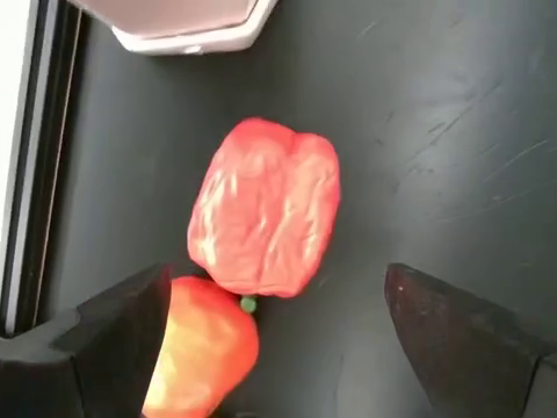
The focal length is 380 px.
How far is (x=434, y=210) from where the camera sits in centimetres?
21.4

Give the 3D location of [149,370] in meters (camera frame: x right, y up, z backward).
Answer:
(-0.031, -0.038, -0.086)

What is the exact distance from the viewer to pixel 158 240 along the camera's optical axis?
0.234 meters

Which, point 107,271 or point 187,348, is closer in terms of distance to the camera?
point 187,348

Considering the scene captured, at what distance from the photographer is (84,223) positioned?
9.37 inches

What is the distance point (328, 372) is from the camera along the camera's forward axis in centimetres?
23.2

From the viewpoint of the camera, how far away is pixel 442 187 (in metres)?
0.212

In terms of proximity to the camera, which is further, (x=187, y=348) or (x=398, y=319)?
(x=187, y=348)

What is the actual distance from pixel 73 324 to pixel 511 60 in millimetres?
228

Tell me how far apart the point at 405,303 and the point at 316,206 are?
0.075m

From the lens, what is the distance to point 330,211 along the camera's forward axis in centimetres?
16.9

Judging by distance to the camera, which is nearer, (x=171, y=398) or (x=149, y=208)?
(x=171, y=398)

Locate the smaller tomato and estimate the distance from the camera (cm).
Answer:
(208, 347), 17.2 cm

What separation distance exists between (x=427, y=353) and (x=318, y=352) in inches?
5.97

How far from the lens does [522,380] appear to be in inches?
2.52

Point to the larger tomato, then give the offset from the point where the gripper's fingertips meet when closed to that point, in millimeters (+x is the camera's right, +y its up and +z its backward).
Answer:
(266, 209), offset (-6, 20, -54)

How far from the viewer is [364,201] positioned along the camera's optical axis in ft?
0.713

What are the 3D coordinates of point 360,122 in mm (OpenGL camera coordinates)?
(44, 48, -212)

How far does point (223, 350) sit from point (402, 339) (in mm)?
100
